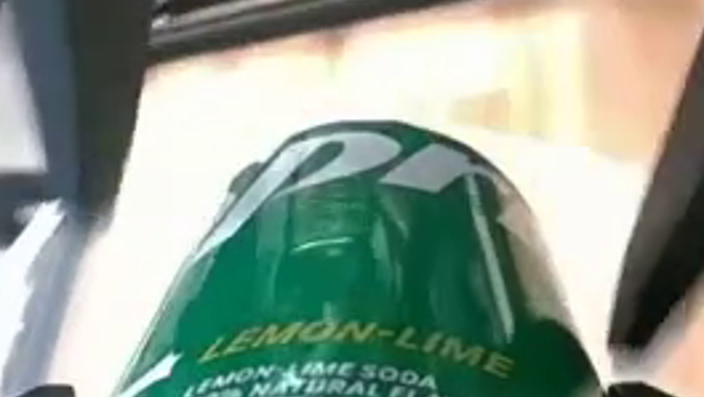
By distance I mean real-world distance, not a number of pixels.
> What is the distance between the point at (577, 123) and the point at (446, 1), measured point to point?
Around 15.0 cm
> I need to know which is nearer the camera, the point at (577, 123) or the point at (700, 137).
The point at (700, 137)
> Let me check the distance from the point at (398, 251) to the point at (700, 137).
Around 4.2 cm
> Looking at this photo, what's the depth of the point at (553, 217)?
Around 48.1 cm
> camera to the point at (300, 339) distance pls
Around 7.6 cm
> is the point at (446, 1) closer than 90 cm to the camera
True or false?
True
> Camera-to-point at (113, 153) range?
Around 13.2 cm
